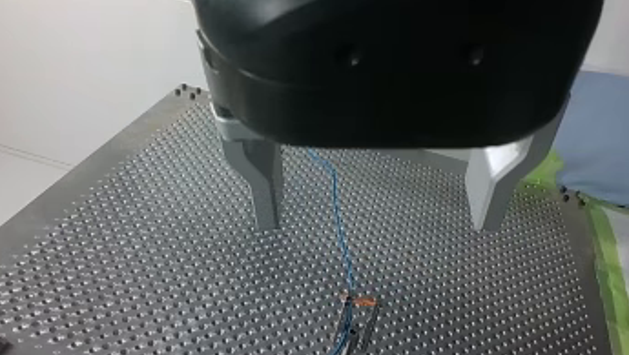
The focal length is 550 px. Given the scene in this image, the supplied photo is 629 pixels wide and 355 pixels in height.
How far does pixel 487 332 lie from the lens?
27.20 inches

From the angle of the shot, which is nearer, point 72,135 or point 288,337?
point 288,337

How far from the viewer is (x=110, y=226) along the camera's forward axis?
0.742 metres

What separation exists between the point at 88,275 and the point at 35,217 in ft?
0.433

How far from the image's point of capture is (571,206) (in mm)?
998

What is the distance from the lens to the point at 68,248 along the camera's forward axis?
0.694 meters

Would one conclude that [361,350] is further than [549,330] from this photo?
No

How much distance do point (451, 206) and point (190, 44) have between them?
100.5 cm

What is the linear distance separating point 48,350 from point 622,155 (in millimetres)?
1108

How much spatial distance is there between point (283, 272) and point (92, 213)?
0.886 feet

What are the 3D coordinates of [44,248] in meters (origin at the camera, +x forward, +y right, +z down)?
(0.687, -0.327, 0.087)

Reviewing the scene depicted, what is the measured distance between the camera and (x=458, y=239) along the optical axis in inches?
33.54

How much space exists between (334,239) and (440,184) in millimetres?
279

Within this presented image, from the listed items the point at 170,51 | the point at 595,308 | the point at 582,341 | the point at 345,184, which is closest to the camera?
the point at 582,341

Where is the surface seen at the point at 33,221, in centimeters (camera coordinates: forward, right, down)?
(72.6, -35.9, 5.6)

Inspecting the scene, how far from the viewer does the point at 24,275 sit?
2.122 ft

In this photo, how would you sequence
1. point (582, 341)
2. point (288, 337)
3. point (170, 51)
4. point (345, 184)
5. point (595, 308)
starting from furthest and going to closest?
point (170, 51)
point (345, 184)
point (595, 308)
point (582, 341)
point (288, 337)

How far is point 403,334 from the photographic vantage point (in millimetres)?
666

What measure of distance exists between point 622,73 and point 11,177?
1885 millimetres

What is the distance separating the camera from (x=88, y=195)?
2.587 feet

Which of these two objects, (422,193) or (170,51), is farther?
(170,51)

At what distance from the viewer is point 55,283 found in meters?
0.646

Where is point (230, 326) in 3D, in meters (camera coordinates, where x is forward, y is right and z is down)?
(0.632, -0.095, 0.170)
